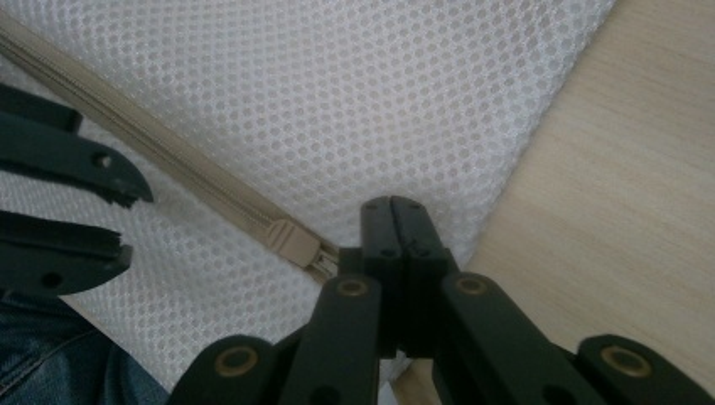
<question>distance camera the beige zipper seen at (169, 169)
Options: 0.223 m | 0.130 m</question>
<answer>0.130 m</answer>
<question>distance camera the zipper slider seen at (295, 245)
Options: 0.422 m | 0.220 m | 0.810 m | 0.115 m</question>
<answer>0.115 m</answer>
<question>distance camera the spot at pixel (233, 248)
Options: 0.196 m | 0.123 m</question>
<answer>0.123 m</answer>
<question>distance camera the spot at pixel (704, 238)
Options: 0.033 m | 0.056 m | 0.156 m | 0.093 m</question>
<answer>0.093 m</answer>
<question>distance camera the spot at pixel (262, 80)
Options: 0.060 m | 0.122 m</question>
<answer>0.122 m</answer>
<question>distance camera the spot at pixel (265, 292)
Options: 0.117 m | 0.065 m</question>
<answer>0.117 m</answer>
